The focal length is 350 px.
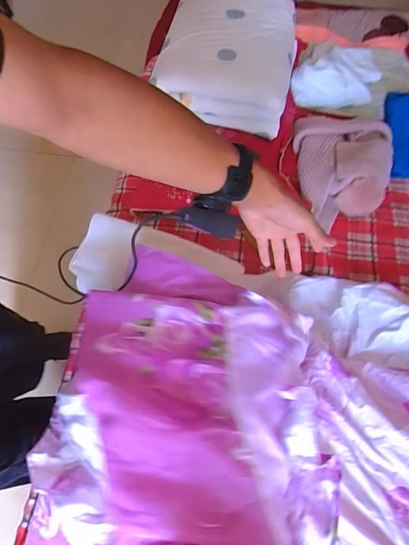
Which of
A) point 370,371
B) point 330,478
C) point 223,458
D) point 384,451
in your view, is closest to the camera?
point 223,458

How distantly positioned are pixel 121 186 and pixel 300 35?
0.790 metres

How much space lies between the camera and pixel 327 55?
1.037 m

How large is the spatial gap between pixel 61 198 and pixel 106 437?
140.1cm

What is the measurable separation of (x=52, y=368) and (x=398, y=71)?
1.415 metres

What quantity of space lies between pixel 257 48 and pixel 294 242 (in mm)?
631

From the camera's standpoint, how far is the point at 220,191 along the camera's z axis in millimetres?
390

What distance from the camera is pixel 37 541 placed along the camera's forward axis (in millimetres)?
521

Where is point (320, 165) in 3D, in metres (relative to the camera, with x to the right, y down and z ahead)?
(0.292, -0.269, 0.892)

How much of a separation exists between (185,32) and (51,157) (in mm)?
919

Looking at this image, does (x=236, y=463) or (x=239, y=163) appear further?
(x=236, y=463)

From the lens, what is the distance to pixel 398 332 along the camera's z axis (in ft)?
2.323

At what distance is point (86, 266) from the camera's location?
73.3 centimetres

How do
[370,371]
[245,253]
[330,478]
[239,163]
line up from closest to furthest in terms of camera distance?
[239,163] < [330,478] < [370,371] < [245,253]

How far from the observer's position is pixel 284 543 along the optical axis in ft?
1.525

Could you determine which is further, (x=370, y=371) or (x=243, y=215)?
(x=370, y=371)

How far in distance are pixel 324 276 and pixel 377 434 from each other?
33.0cm

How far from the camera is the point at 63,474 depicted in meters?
0.504

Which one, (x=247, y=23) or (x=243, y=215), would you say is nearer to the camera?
(x=243, y=215)

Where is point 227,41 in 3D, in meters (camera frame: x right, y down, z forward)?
(0.056, -0.561, 0.863)

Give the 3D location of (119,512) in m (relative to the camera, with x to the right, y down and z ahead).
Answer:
(-0.104, 0.291, 0.430)

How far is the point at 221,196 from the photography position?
39.5cm

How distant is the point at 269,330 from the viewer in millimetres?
574
